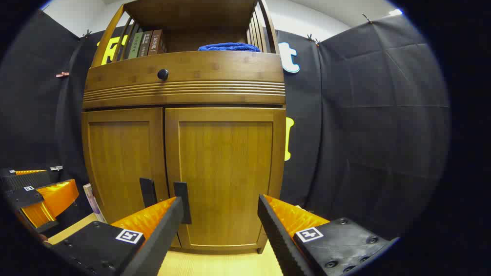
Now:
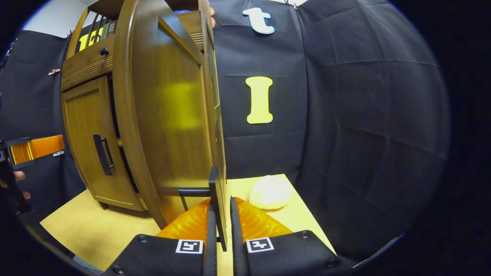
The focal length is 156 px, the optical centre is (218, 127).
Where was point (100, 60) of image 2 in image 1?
[153, 83]
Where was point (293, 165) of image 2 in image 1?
[301, 196]
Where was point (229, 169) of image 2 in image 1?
hidden
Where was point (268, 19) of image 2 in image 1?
[294, 56]
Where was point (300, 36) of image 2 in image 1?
[319, 76]
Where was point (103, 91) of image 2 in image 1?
[155, 126]
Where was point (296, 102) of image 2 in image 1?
[310, 140]
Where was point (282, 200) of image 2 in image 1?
hidden
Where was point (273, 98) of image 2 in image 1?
[292, 138]
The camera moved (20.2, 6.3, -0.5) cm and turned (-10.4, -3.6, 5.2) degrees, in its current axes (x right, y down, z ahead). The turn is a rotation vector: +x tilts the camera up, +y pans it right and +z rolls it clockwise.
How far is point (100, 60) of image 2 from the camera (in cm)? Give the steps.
Same point in image 1: (153, 83)
Lens distortion: too large to triangulate
Estimated depth: about 32.4 cm
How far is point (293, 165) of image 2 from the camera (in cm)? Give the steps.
Same point in image 1: (301, 196)
Lens distortion: too large to triangulate
Estimated depth: about 108.0 cm
